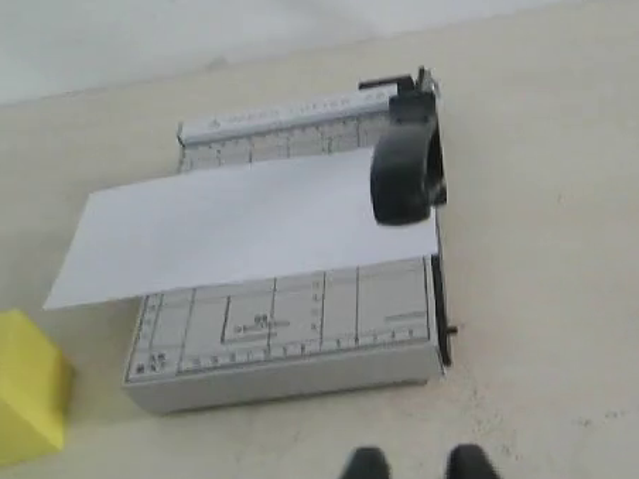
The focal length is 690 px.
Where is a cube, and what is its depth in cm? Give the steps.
Location: (20, 373)
Endpoints: (21, 312), (21, 459)
Apparent span = 459 - 312 = 147 px
Physical span ≈ 8.4 cm
Depth = focal length * physical span / apparent span = 690 * 8.4 / 147 = 39.4 cm
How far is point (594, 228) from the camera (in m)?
0.441
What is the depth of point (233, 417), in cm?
40.1
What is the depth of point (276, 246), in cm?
42.8
